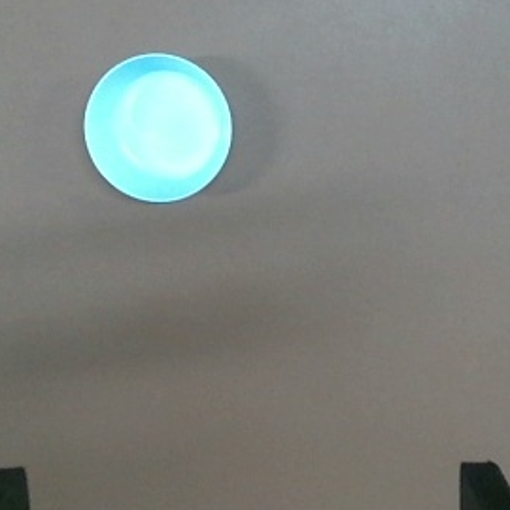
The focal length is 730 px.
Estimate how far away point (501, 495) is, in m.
0.131
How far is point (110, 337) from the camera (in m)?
0.665
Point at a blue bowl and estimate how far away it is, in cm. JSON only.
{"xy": [157, 118], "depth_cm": 63.0}
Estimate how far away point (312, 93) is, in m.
0.628
